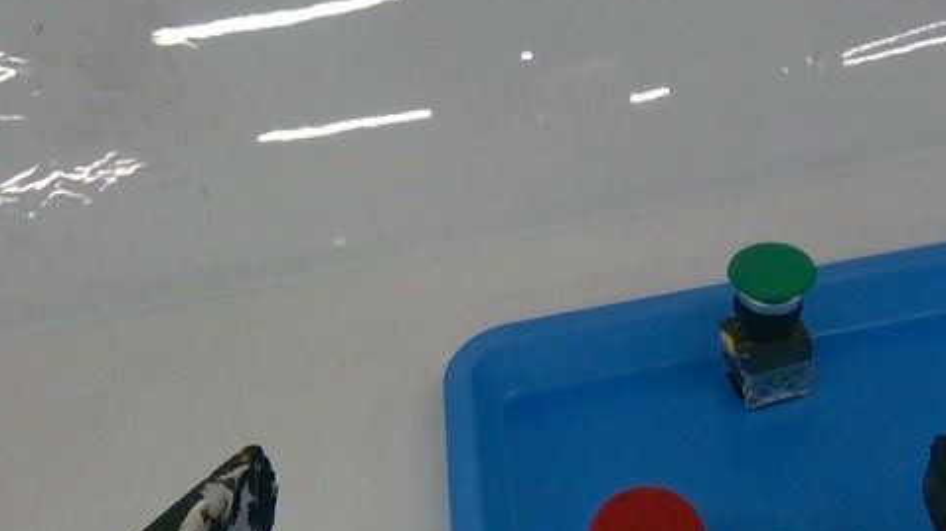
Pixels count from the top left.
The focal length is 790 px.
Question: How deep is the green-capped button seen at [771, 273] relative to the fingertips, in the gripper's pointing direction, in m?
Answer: roughly 0.236m

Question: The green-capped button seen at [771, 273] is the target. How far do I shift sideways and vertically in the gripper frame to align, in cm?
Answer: 10.0cm to the right and 10.3cm down

